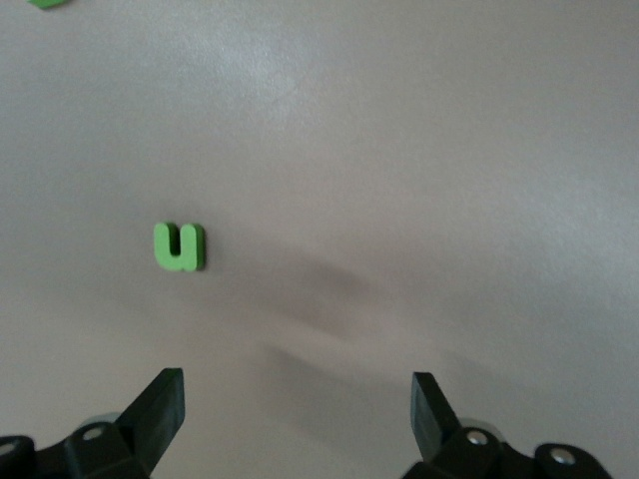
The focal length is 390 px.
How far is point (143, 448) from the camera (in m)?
0.116
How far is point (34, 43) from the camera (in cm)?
19.2
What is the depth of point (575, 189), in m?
0.173
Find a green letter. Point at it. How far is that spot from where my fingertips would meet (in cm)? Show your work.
Where the fingertips would meet: at (298, 389), depth ≈ 16.4 cm
Green letter: at (178, 248), depth ≈ 20.1 cm
Ahead = object depth - fingertip depth = 20.1 - 16.4 = 3.7 cm
Right of the fingertips ≈ -6.5 cm
Down from the fingertips ≈ -6.0 cm
Total distance = sqrt(ahead^2 + right^2 + down^2) = sqrt(3.7^2 + (-6.5)^2 + (-6.0)^2) = 9.6 cm
